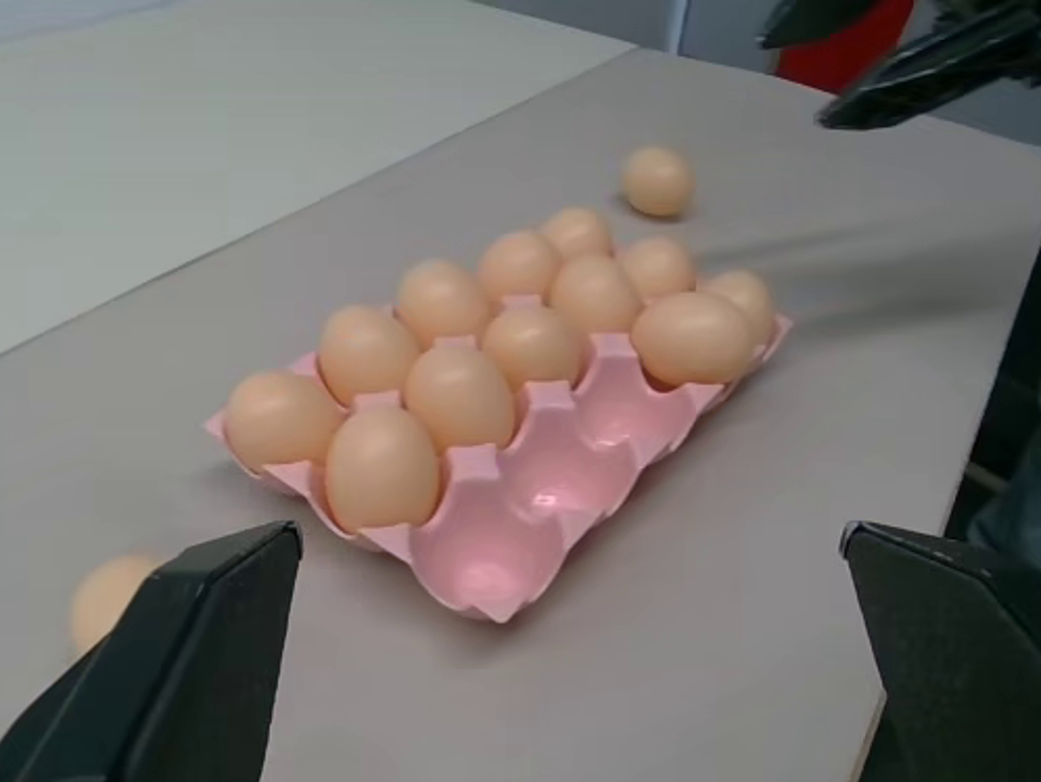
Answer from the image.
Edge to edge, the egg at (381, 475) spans 36 mm.
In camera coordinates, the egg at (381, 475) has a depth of 255 mm.
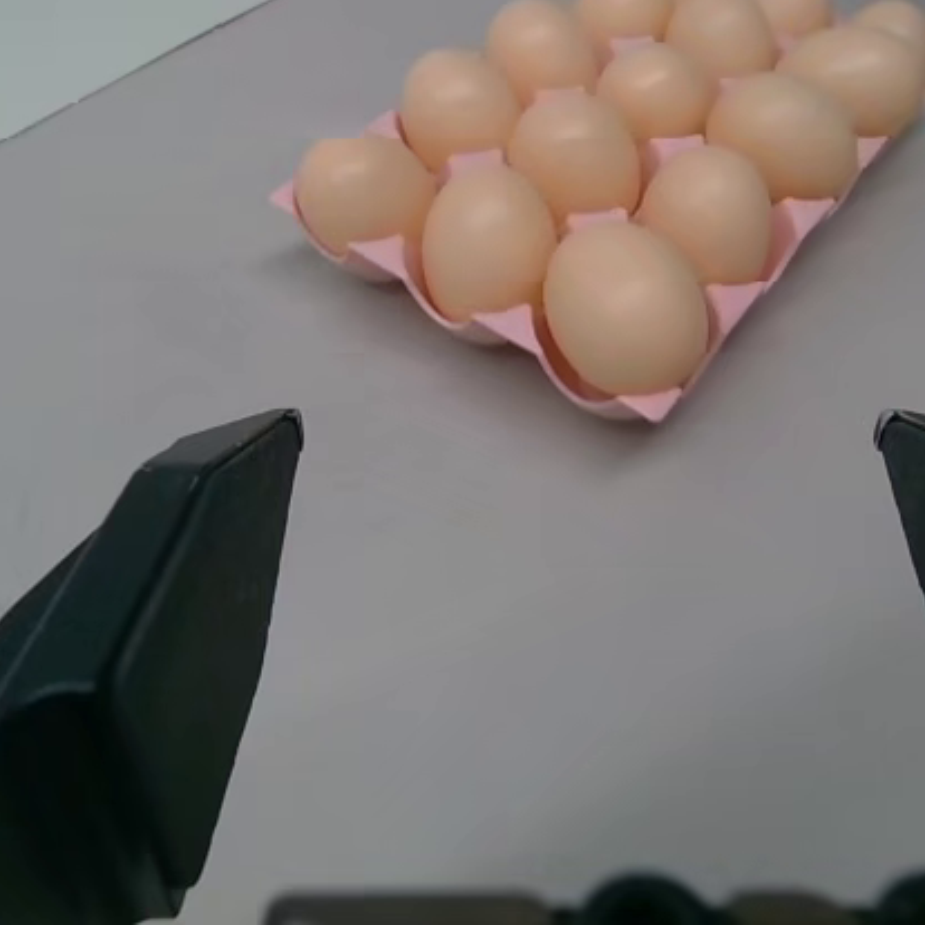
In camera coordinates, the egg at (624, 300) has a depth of 213 mm.
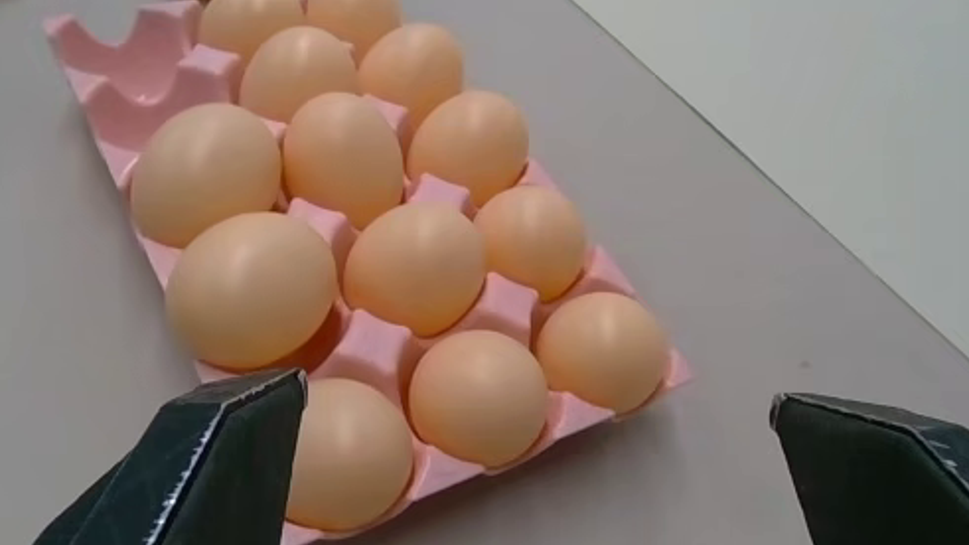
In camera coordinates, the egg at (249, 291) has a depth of 202 mm.
